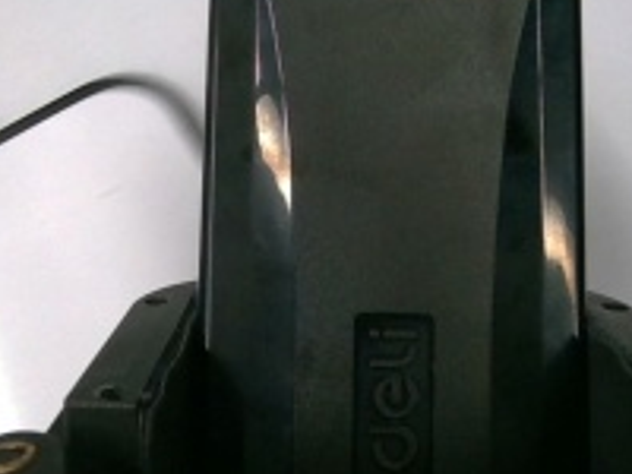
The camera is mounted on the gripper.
(1) The black eraser block at (393, 267) — depth?
Solution: 3.0 inches
(2) What's the camera's distance to pixel (472, 86)?
Solution: 3.1 inches
(3) What depth does the camera see pixel (33, 342) at?
Solution: 6.1 inches
(4) Straight-line distance, pixel (545, 260) to pixel (191, 254)?
Solution: 3.9 inches
(5) How far away from the viewer does pixel (358, 301) sit?
Solution: 3.0 inches
(6) which of pixel (538, 52) and pixel (191, 254) does the camera see from farther away
Solution: pixel (191, 254)
(7) distance camera pixel (545, 260)
Solution: 3.1 inches
(8) From the black eraser block at (393, 267), how far is pixel (358, 301)?
Solution: 0.2 inches
